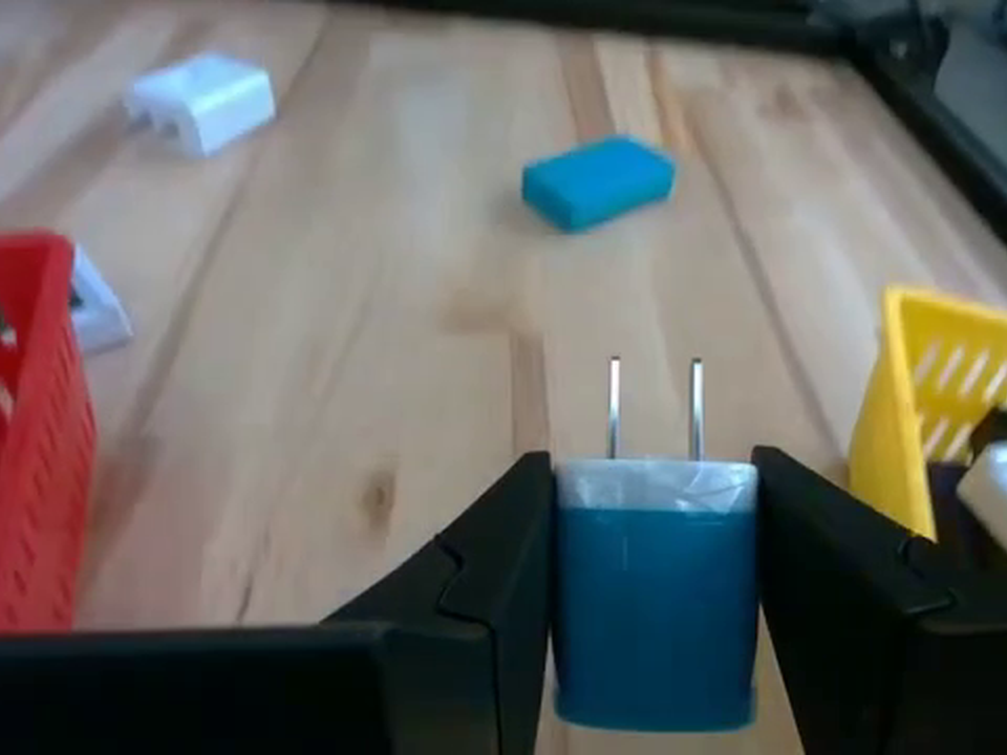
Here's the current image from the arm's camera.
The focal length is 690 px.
If the white plug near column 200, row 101's image x-coordinate (increasing rightward) were mistakenly reported using the teal charger block near column 611, row 177's, would the value be too large or too small?
A: too small B: too large
B
Filling the blank in 'the teal charger block near column 611, row 177 is to the ___ of the white plug', which word makes it true, left or right?
A: left B: right
B
Which half of the photo should I crop off to keep the part of the yellow tray near column 974, row 357, right or left?
A: left B: right
A
